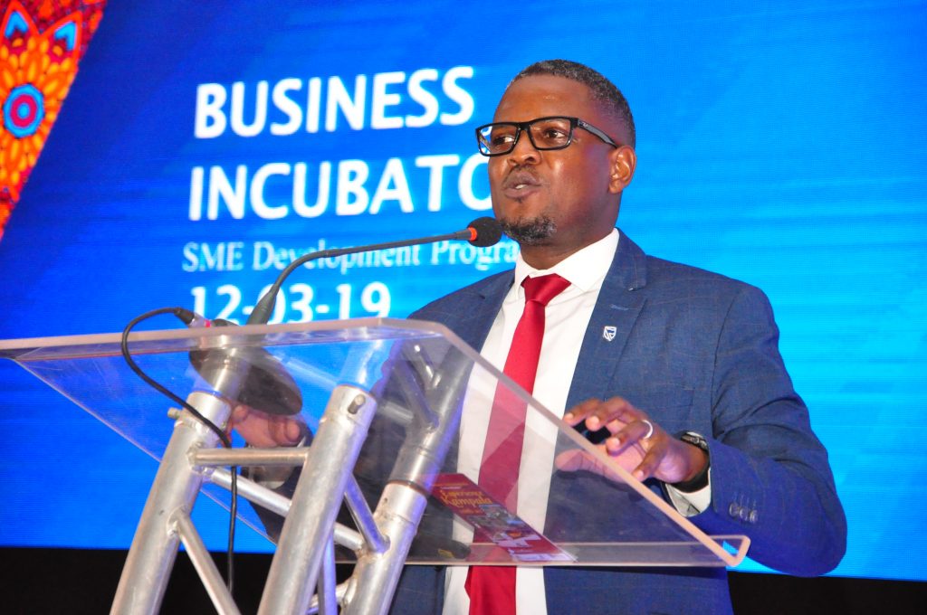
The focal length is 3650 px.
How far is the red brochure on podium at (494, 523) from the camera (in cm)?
377.4
